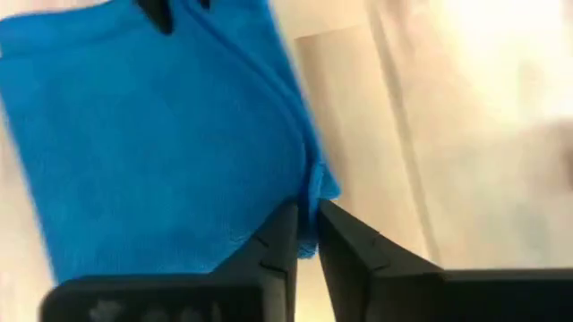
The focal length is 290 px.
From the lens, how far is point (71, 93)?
142 mm

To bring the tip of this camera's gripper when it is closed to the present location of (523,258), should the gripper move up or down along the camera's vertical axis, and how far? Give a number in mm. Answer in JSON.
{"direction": "down", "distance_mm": 30}

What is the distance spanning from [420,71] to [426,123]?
0.029 metres

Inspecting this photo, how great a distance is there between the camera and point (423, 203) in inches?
5.88

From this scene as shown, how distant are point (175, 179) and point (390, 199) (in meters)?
0.107

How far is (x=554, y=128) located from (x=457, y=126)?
50 mm

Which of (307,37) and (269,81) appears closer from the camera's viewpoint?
(269,81)

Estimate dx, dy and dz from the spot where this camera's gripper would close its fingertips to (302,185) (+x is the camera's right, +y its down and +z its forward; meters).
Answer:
(-0.003, -0.008, 0.022)

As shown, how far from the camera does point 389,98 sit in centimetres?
15.5

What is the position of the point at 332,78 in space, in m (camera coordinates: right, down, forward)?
(0.026, -0.045, 0.157)

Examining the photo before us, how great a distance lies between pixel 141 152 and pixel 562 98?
0.218m

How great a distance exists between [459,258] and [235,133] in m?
0.128

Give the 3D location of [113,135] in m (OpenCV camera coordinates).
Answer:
(-0.083, -0.012, 0.140)

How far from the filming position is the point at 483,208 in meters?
0.148

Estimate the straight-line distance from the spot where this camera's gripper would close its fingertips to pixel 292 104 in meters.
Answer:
0.053

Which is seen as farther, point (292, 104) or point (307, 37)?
point (307, 37)

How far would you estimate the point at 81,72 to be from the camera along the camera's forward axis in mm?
143

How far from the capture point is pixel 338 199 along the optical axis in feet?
0.495

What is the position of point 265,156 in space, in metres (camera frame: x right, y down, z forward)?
(-0.009, -0.002, 0.136)

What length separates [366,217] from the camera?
0.149m

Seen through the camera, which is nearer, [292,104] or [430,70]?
[292,104]

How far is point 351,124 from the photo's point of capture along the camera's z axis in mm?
154

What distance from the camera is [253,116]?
13.9 cm

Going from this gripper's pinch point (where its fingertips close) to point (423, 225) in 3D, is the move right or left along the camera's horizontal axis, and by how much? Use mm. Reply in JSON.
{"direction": "right", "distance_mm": 60}

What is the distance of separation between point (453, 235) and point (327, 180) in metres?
0.072
